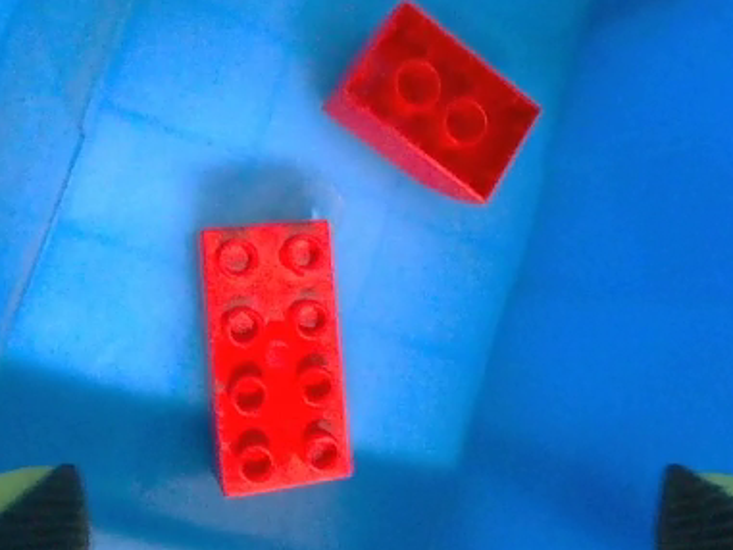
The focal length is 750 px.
Check whether the long red brick located at (276,350) measures more than 70 mm from side to side.
=> Nope
For a two-finger grasp, how wide is the smaller red brick located at (435,120)? A rough figure will do.
=> A grasp on the smaller red brick located at (435,120) requires a jaw opening of about 49 mm.
What distance separates the smaller red brick located at (435,120) from the camera? A rough figure will do.
=> Looking through the camera, the smaller red brick located at (435,120) is about 194 mm away.
Compute the real length of the long red brick located at (276,350). A rough figure will do.
=> At its longest, the long red brick located at (276,350) measures roughly 64 mm.
